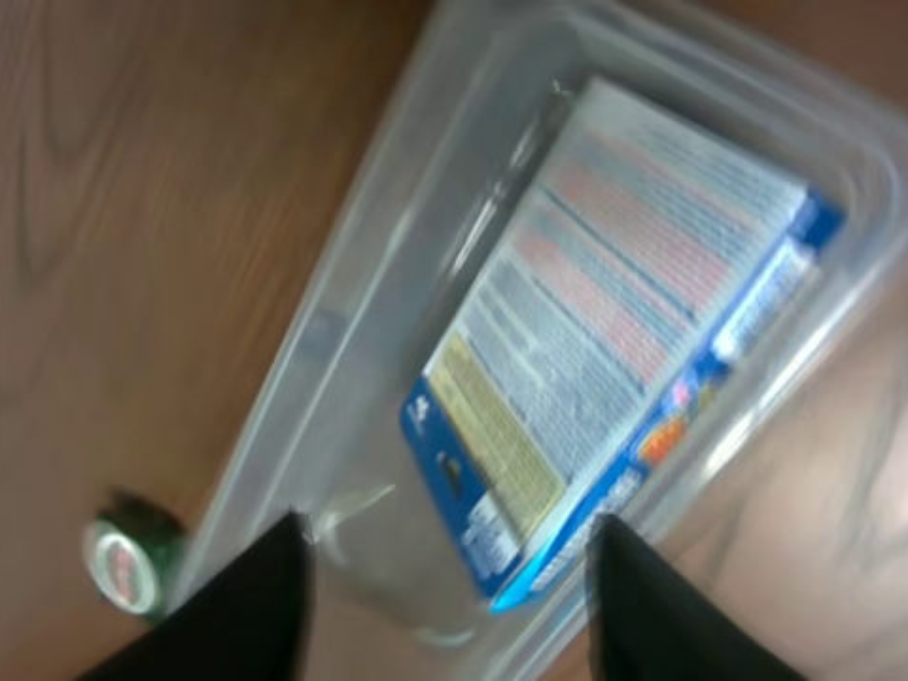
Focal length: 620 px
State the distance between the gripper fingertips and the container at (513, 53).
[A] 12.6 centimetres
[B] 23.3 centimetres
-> B
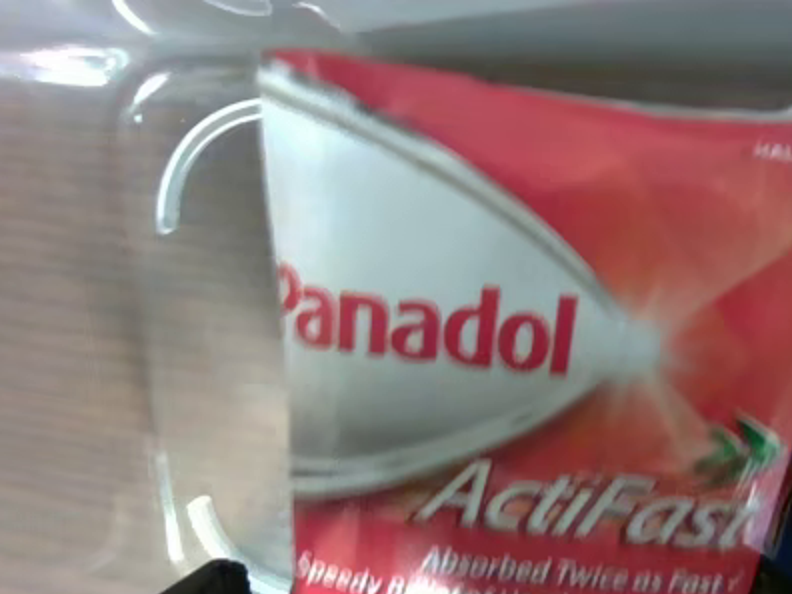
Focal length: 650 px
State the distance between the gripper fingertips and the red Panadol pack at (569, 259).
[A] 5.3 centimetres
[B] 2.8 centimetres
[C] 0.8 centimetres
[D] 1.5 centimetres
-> A
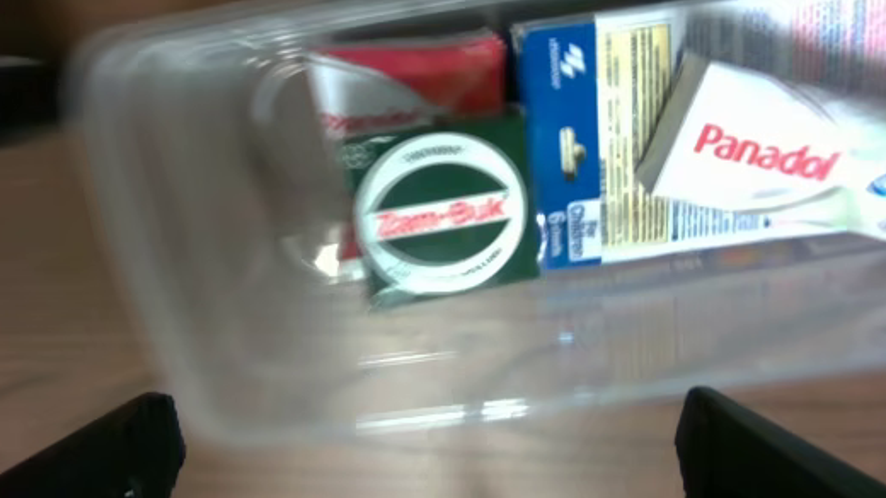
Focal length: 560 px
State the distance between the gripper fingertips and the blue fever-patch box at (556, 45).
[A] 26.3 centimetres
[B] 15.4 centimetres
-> B
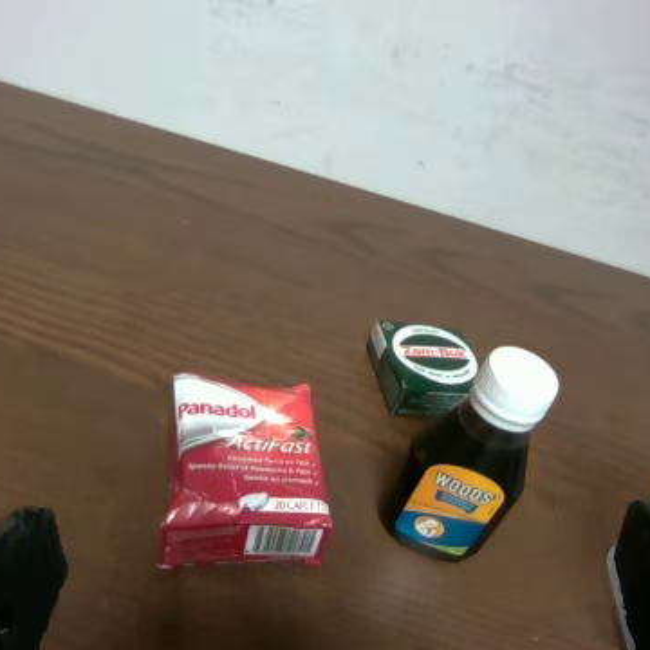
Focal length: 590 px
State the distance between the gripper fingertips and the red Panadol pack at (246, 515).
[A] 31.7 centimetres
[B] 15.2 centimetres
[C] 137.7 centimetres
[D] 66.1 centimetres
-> B
